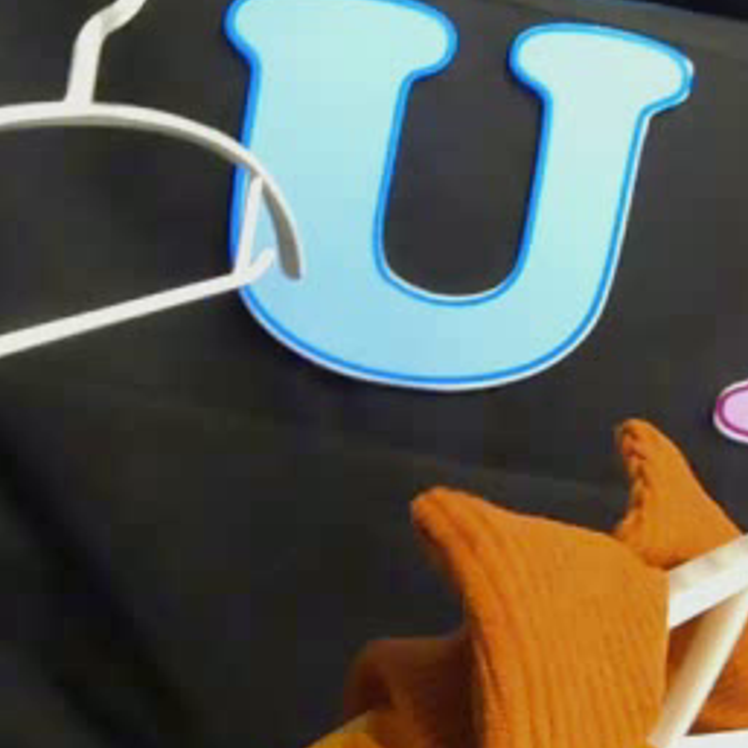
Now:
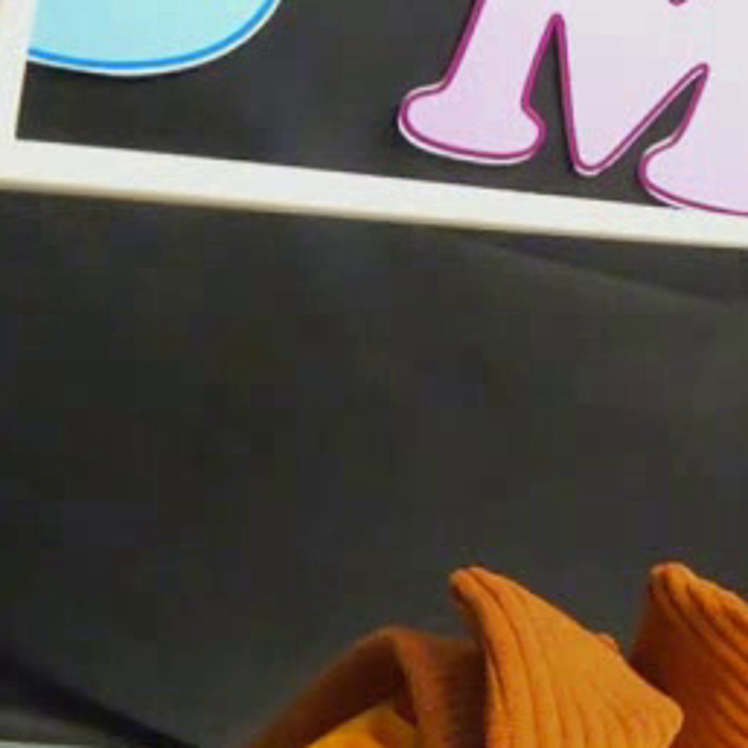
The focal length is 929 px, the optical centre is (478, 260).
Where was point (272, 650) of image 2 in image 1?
out of view
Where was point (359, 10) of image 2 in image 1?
[679, 307]
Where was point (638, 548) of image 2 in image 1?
out of view
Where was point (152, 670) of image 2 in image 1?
out of view
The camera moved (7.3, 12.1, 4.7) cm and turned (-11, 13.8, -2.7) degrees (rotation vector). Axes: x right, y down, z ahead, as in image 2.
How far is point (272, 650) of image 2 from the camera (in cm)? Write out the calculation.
Same point in image 1: out of view, so can't triangulate
Depth by eye ≈ 93.2 cm
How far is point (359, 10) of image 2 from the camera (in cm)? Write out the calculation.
Same point in image 1: (679, 307)
Lens distortion: too large to triangulate
Depth by eye ≈ 67.1 cm
